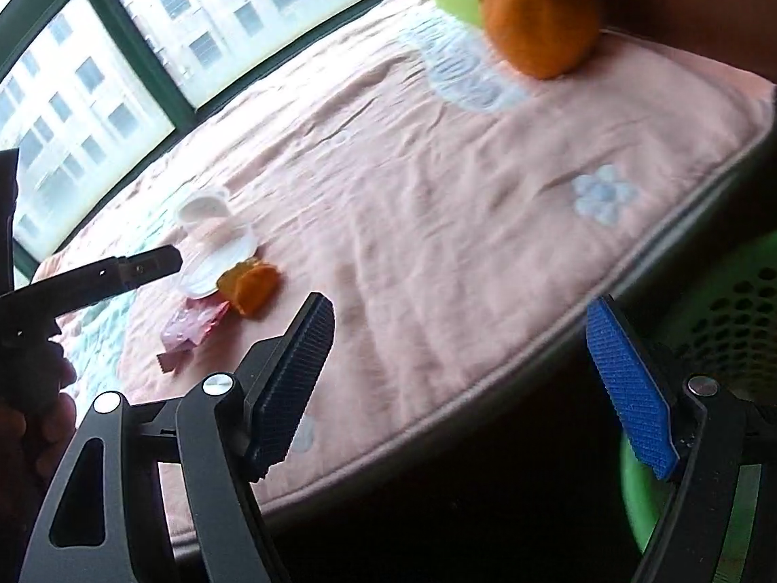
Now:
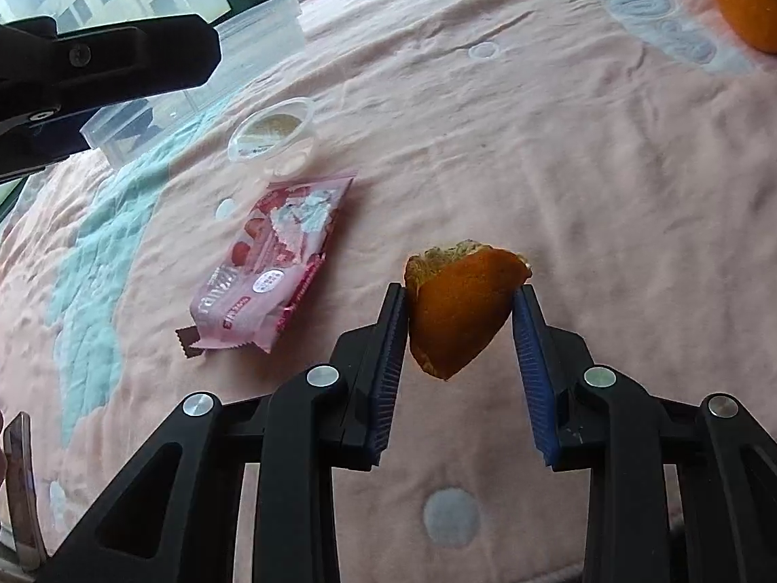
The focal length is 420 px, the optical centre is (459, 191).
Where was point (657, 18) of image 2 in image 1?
[464, 77]
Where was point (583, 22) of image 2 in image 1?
[407, 97]
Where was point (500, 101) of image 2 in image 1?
[342, 175]
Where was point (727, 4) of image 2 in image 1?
[502, 52]
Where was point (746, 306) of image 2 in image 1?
[475, 276]
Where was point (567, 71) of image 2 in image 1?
[386, 141]
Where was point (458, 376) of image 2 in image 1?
hidden
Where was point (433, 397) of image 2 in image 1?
hidden
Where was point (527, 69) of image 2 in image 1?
[362, 146]
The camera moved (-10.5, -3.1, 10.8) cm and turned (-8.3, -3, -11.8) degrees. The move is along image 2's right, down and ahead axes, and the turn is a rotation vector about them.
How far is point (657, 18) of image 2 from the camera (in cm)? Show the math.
Same point in image 1: (464, 77)
Lens distortion: too large to triangulate
Depth by eye ~ 29.1 cm
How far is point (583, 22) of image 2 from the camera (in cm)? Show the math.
Same point in image 1: (407, 97)
Lens distortion: too large to triangulate
Depth by eye ~ 30.9 cm
